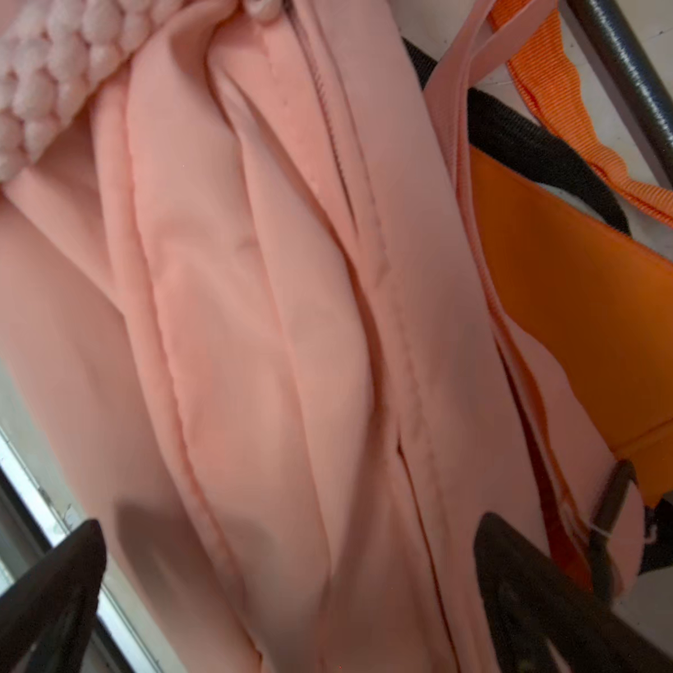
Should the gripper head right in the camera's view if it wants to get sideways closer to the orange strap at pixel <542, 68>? yes
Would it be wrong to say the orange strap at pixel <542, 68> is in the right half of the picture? no
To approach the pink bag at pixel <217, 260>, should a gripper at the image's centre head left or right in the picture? left
